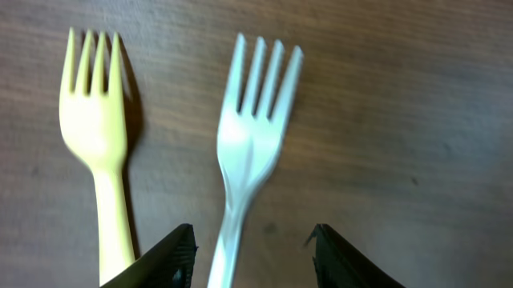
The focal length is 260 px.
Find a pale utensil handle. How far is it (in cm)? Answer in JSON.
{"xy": [116, 249], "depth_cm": 12.7}
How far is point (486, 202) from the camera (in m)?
0.121
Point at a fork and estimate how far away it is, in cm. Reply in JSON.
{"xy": [252, 128], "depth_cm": 10.9}
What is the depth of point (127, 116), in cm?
11.2
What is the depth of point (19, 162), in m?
0.118
